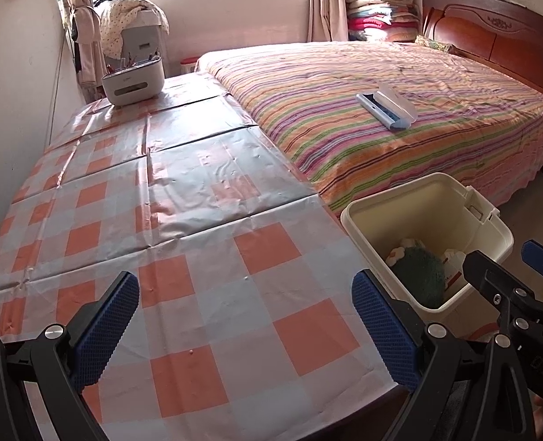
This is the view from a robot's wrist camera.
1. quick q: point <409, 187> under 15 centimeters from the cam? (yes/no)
no
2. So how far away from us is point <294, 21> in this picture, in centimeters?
237
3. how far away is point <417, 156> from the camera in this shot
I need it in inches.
17
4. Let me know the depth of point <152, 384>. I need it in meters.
0.18
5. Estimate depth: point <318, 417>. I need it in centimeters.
16
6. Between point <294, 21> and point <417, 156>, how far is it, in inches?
110
